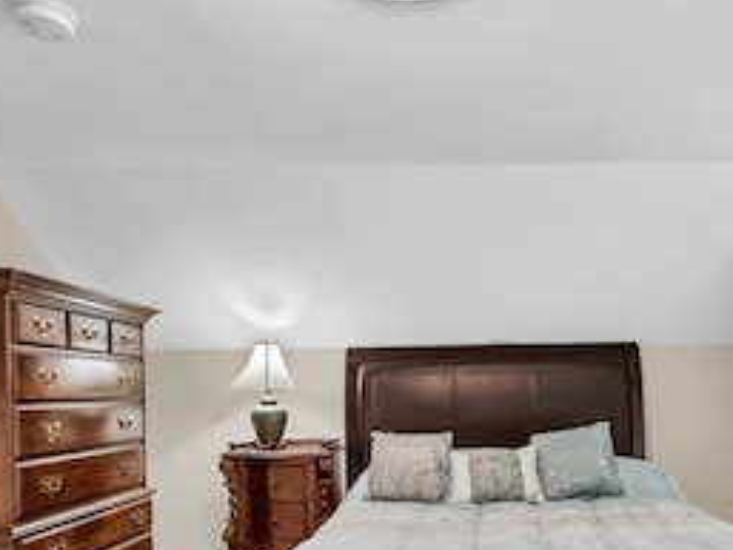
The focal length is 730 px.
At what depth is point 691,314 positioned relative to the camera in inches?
155

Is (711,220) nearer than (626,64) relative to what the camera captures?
No

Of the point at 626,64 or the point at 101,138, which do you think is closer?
the point at 626,64

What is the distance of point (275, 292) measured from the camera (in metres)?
4.13

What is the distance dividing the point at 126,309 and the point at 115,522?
3.16 ft

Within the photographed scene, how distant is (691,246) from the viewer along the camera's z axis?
11.9 ft

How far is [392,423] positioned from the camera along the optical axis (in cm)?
409

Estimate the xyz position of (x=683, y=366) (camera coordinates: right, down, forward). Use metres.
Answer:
(1.88, 0.54, 4.05)

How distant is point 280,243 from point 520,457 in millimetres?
1642

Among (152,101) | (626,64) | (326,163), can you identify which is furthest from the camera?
(326,163)

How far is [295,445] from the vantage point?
400cm

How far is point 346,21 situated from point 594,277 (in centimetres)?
225

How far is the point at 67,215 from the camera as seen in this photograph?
12.8 feet

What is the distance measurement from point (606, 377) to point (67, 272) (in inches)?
118

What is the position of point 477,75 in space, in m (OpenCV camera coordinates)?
(0.38, -0.62, 2.47)

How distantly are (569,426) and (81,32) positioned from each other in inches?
116

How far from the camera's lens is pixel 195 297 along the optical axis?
4217mm

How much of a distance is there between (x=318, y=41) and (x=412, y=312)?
207cm

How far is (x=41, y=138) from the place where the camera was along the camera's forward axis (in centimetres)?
326

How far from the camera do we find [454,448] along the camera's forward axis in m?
3.93

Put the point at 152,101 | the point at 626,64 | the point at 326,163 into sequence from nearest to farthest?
the point at 626,64 → the point at 152,101 → the point at 326,163

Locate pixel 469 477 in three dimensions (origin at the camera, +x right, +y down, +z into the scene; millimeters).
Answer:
(511, 996, 3387)

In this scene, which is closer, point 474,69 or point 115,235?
point 474,69
